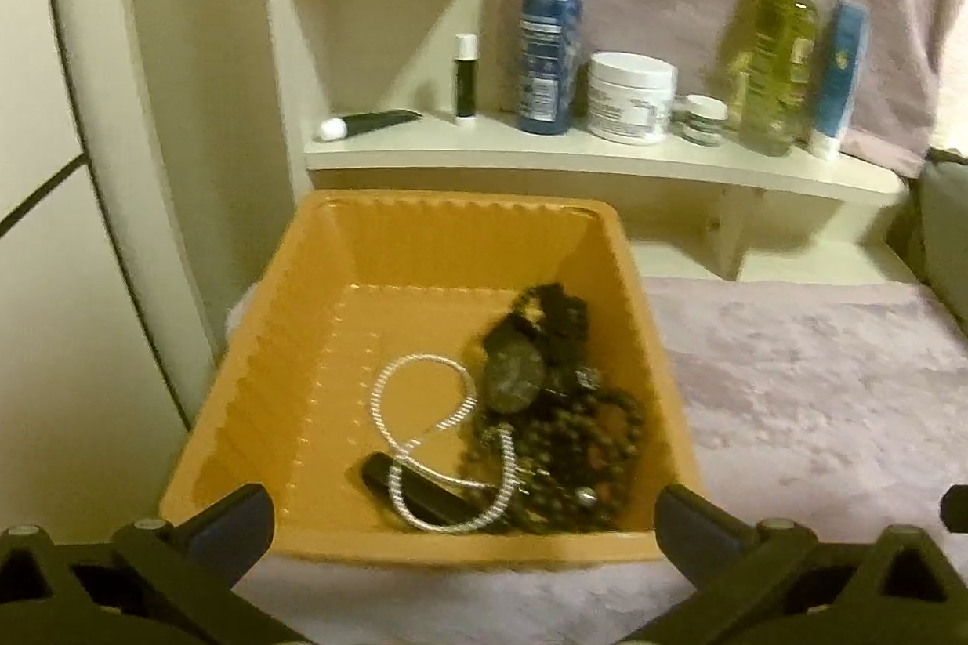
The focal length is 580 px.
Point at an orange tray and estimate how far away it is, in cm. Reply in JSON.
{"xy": [373, 277], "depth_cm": 40.2}
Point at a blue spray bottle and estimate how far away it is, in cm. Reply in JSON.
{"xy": [552, 8], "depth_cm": 33.4}
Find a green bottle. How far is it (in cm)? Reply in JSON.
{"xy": [787, 12], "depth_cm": 32.4}
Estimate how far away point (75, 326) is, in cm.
41.3
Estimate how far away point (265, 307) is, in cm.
28.6
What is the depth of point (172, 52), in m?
0.40
